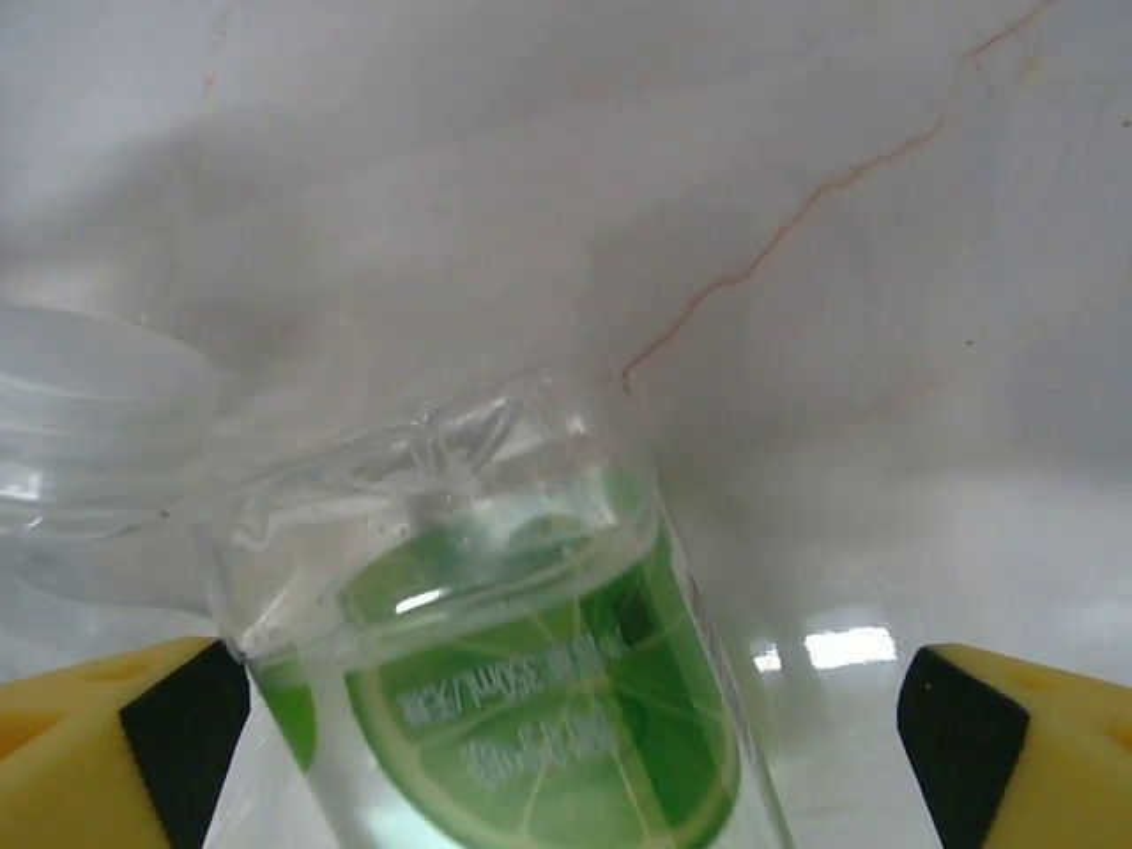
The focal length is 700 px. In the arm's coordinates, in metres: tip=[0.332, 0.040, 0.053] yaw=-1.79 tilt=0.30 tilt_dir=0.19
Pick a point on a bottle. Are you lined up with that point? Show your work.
Bottle: pixel (108, 402)
Where the gripper would land: (572, 672)
Error right in the picture: about -0.099 m
Error up in the picture: about 0.028 m
Picture right, in the arm's axes = (cos(yaw), sin(yaw)) = (cos(-1.79), sin(-1.79)) = (-0.217, -0.976)
Picture up, in the arm's axes = (-sin(yaw), cos(yaw)) = (0.976, -0.217)
Move = error right * picture right + error up * picture up = -0.099 * (-0.217, -0.976) + 0.028 * (0.976, -0.217) = (0.049, 0.091) m
New position = tip + move = (0.332, 0.040) + (0.049, 0.091) = (0.381, 0.131) m
Length of the move = sqrt(0.049^2 + 0.091^2) = 0.103 m
Lined up (within 0.02 m)? 0.103 >= 0.02, so no
